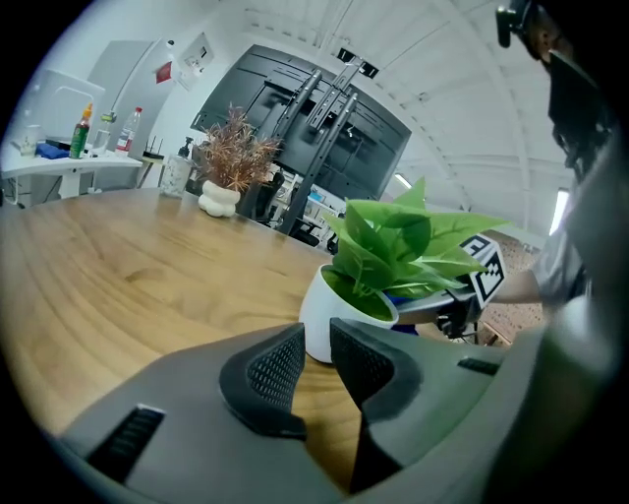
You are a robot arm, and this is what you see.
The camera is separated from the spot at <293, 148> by 0.652 m.
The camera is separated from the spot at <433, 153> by 2.208 m.
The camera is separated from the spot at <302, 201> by 0.674 m.
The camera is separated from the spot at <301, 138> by 0.641 m.
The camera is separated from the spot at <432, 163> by 2.499 m.
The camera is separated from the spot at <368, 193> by 0.835 m.
